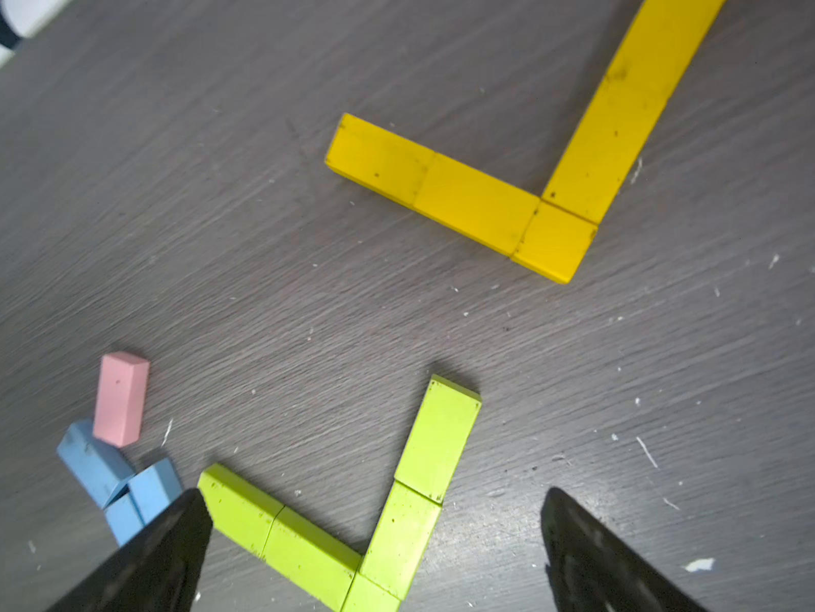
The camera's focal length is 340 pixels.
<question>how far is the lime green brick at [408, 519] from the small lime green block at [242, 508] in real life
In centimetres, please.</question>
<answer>11.5cm</answer>
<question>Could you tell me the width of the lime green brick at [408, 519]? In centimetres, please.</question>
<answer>3.0cm</answer>
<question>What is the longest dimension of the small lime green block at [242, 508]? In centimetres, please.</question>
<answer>6.1cm</answer>
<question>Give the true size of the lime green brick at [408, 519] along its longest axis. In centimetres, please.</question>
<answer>5.9cm</answer>
